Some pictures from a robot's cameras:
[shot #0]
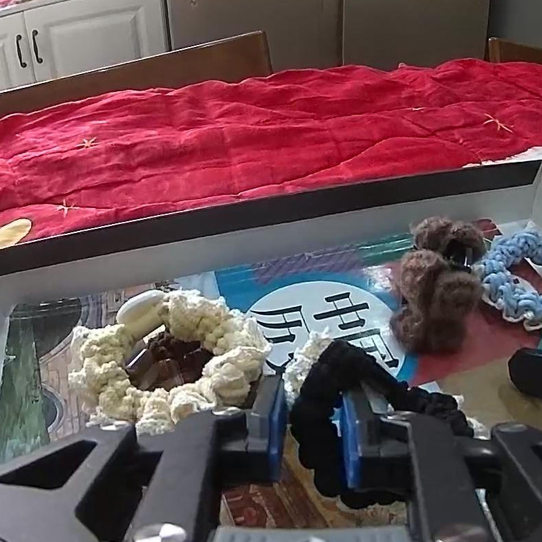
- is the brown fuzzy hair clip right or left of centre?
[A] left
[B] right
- [B]
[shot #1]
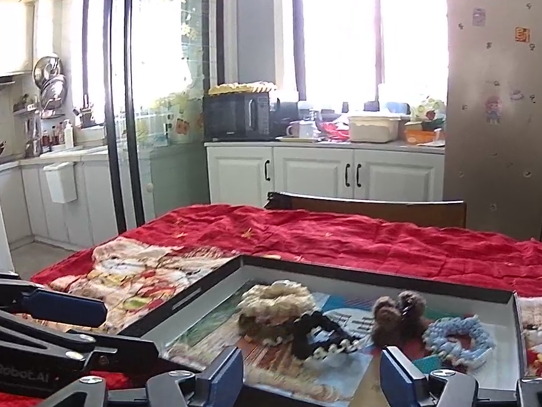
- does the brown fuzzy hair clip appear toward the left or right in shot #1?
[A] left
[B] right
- [B]
